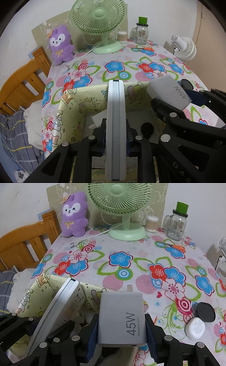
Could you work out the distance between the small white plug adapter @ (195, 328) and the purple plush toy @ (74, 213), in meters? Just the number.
0.58
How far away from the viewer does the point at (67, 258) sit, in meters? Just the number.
0.38
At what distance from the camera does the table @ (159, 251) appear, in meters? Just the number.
0.39
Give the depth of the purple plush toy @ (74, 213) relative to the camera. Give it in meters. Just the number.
0.43
